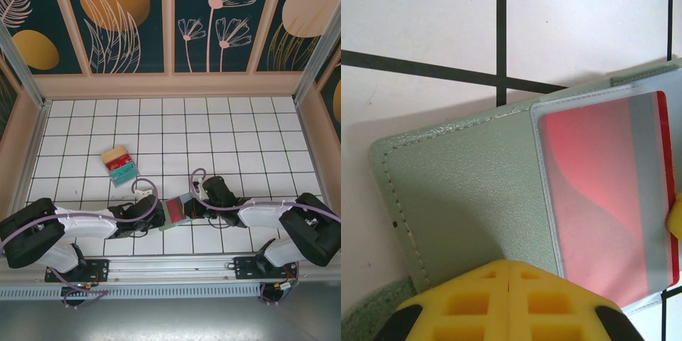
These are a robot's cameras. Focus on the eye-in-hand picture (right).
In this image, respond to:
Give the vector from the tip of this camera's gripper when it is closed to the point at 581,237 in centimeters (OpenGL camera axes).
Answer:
(2.7, 1.0, -1.1)

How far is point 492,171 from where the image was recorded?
0.088m

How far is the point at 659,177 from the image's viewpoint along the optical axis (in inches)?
4.79

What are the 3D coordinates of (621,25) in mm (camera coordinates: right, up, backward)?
(50, 66, -128)

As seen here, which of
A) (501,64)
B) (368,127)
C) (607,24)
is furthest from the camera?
(607,24)

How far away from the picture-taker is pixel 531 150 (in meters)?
0.094

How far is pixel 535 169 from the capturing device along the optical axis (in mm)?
95

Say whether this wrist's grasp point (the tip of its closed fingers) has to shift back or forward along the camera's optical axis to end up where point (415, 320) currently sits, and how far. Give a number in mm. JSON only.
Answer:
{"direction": "back", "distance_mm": 35}

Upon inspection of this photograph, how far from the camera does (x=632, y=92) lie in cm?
11.3

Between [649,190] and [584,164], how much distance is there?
0.119 feet

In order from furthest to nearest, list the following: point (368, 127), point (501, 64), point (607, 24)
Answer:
point (607, 24) → point (501, 64) → point (368, 127)

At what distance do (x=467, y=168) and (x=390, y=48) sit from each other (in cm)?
4.1

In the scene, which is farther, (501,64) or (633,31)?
(633,31)

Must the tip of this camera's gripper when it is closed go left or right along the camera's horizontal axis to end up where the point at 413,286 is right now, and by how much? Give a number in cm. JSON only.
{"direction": "left", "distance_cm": 2.8}

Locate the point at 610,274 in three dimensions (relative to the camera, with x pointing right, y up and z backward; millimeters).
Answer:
(40, -42, -114)

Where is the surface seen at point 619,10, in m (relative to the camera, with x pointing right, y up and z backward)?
(0.048, 0.072, -0.127)

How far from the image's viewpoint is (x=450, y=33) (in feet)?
0.288

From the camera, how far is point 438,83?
0.086 m

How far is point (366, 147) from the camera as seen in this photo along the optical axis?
76 millimetres

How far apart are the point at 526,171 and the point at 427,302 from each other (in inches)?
1.89

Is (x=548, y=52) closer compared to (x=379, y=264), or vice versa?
(x=379, y=264)

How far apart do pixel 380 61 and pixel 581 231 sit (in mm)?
87

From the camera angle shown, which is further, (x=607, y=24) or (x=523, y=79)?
(x=607, y=24)

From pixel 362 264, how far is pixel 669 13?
17.7 cm

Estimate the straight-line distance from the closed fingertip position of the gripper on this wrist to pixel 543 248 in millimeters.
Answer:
15

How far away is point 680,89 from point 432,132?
0.115 meters

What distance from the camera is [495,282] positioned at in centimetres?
7.5
